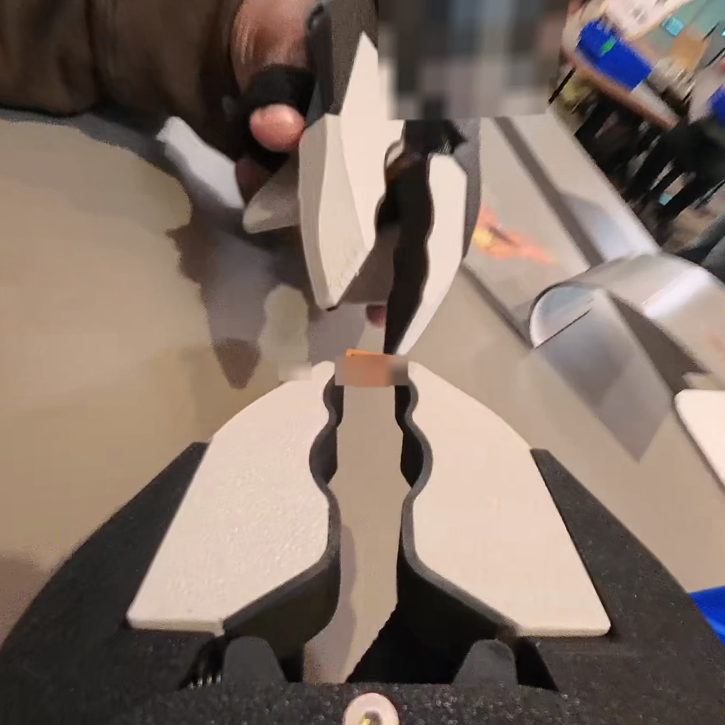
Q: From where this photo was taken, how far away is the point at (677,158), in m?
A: 3.482 meters from the camera.
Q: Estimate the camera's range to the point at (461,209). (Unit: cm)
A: Depth: 20.1 centimeters.
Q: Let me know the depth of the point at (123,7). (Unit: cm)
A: That's 22.3 centimeters.
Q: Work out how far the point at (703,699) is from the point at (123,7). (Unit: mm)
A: Straight line: 299 millimeters.
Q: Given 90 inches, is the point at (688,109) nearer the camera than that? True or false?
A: False.
